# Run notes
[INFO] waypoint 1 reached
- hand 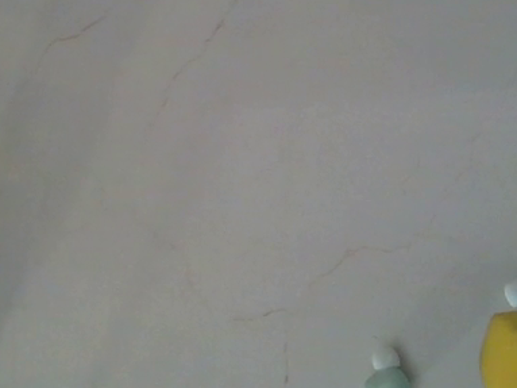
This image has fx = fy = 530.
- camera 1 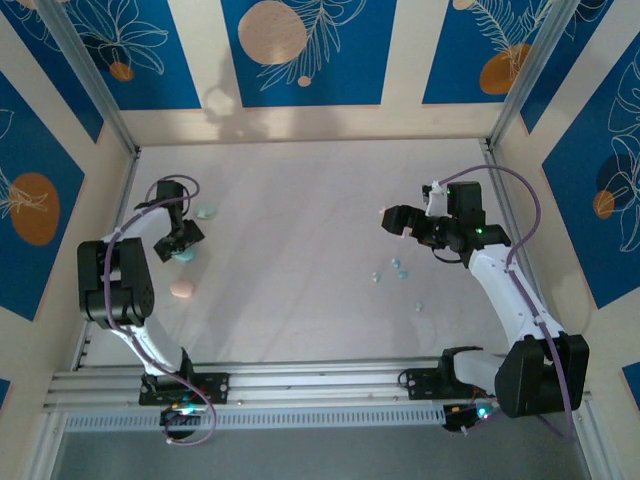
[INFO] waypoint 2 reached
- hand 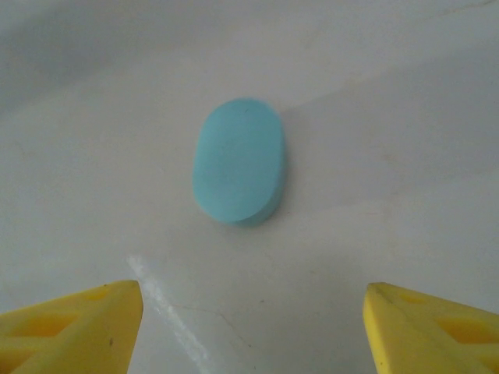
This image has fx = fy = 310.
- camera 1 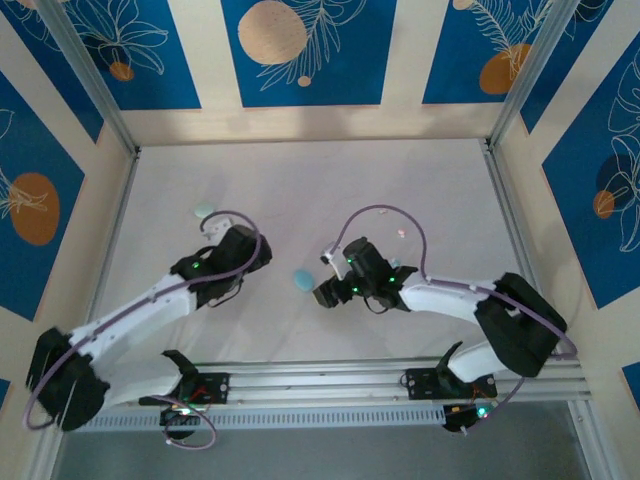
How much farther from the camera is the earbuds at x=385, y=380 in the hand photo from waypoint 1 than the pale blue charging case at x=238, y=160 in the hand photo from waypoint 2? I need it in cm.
10.1 cm
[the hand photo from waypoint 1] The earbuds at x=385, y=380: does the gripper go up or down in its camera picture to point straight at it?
down
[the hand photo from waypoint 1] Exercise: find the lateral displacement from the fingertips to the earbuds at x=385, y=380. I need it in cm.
right: 7.4 cm
